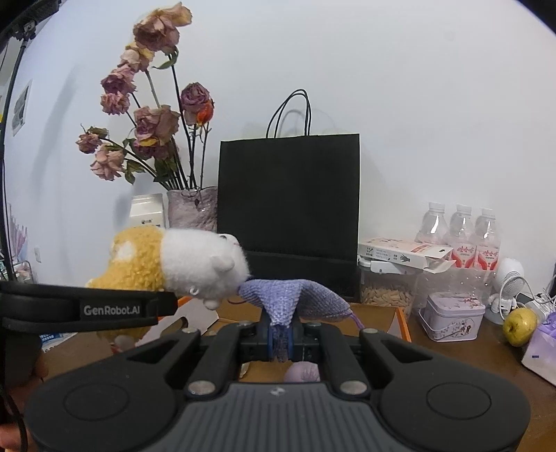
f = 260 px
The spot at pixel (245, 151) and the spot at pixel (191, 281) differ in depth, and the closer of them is the spot at pixel (191, 281).
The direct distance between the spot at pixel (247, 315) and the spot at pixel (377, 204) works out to 320 mm.
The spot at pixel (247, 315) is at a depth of 428 mm.
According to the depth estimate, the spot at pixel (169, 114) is 354 mm from the camera.
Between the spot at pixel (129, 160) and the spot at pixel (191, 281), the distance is 394 mm.
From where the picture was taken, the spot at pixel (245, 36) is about 455 mm away.
